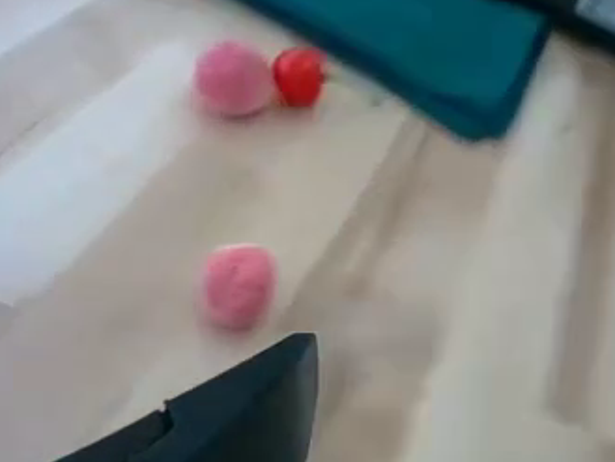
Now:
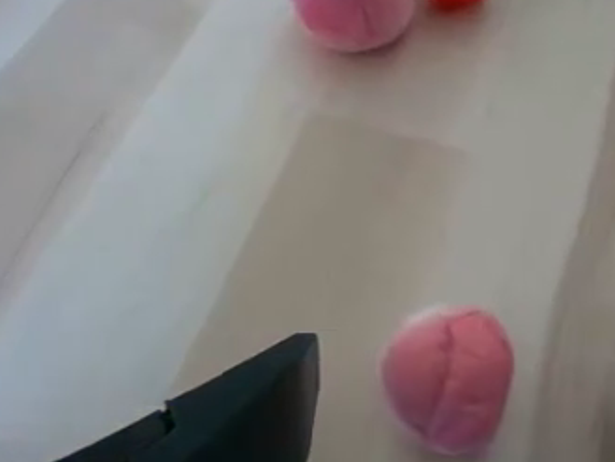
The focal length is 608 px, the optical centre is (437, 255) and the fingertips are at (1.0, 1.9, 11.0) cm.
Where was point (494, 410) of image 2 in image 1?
[257, 298]
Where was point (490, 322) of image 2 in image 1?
[266, 255]
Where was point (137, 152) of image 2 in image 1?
[69, 137]
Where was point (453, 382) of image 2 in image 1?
[237, 279]
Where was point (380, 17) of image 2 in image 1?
[246, 98]
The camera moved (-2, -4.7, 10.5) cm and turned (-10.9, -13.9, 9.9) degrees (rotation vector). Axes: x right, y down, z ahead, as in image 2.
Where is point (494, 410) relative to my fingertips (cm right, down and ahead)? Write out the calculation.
Same point in image 1: (257, 298)
Lens distortion: small
Corrected for the turn = (257, 298) rotated by (10.9, 13.9, -9.9) degrees = (409, 199)
Shift in y = 199 - 410 = -211 px
Pixels from centre = 199 - 255 = -56 px
Depth = (focal length × move down - pixels from centre × move ahead) / shift = (608 × (-4.7) - (-56) × 10.5) / (-211) = (-2857.6 - (-588)) / (-211) = -2269.6 / (-211) = 10.8 cm
Right of the camera = (x - centre x) × depth / focal length = (494 - 437) × 10.8 / 608 = 1.0 cm
Down from the camera = (y - centre y) × depth / focal length = (410 - 255) × 10.8 / 608 = 2.8 cm
Offset = (right, down, depth) - fingertips = (1.0, 2.8, 10.8) - (1.0, 1.9, 11.0) = (0.0, 0.9, -0.2) cm
Between the fingers? yes
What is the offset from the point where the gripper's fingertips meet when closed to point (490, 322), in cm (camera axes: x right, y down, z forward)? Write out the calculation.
Same point in image 1: (266, 255)
Lens distortion: small
Corrected for the turn = (266, 255) rotated by (10.9, 13.9, -9.9) degrees = (409, 157)
Shift in y = 157 - 322 = -165 px
Pixels from centre = 157 - 255 = -98 px
Depth = (focal length × move down - pixels from centre × move ahead) / shift = (608 × (-4.7) - (-98) × 10.5) / (-165) = (-2857.6 - (-1029)) / (-165) = -1828.6 / (-165) = 11.1 cm
Right of the camera = (x - centre x) × depth / focal length = (490 - 437) × 11.1 / 608 = 1.0 cm
Down from the camera = (y - centre y) × depth / focal length = (322 - 255) × 11.1 / 608 = 1.2 cm
Offset = (right, down, depth) - fingertips = (1.0, 1.2, 11.1) - (1.0, 1.9, 11.0) = (0.0, -0.7, 0.1) cm
Between the fingers? yes
